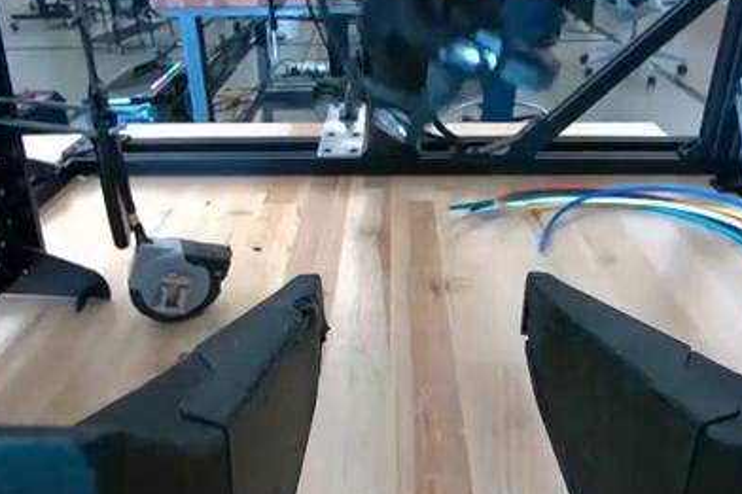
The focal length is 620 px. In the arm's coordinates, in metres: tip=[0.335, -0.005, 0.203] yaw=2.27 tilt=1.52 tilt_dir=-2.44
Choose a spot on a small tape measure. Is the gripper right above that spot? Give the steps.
Small tape measure: pixel (176, 284)
Going straight down, the gripper lands: below the image
Error right in the image ≈ -0.155 m
Error up in the image ≈ 0.278 m
Image right, in the arm's axes = (cos(yaw), sin(yaw)) = (cos(2.27), sin(2.27)) = (-0.644, 0.765)
Image up, in the arm's axes = (-sin(yaw), cos(yaw)) = (-0.765, -0.644)
Move = error right * image right + error up * image up = -0.155 * (-0.644, 0.765) + 0.278 * (-0.765, -0.644) = (-0.113, -0.298) m
Goal = tip + move = (0.335, -0.005) + (-0.113, -0.298) = (0.222, -0.303) m
Length of the move = sqrt((-0.113)^2 + (-0.298)^2) = 0.319 m
Lined up (within 0.02 m)? 0.319 >= 0.02, so no
